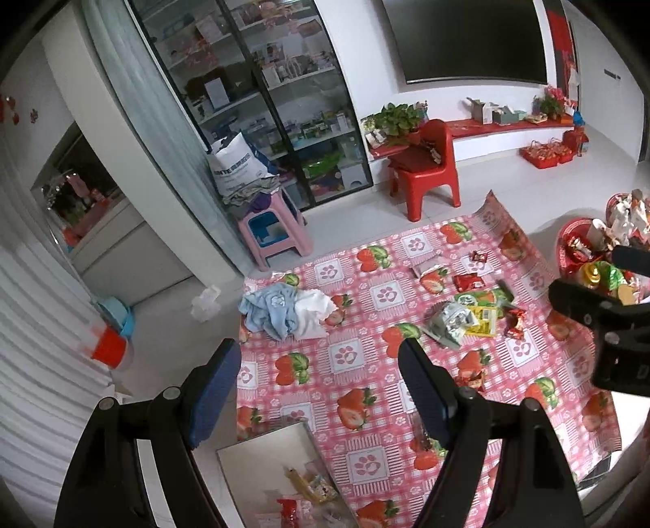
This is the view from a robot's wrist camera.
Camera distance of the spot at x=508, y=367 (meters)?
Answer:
0.381 m
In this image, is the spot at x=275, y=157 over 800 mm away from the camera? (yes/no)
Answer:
Yes
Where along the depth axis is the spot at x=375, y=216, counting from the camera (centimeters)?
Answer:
160.8 cm
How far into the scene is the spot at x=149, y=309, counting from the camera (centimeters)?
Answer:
183.8 cm
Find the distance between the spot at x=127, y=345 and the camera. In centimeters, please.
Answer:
153.9 cm
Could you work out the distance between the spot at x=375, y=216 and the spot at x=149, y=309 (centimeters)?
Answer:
202.1 cm
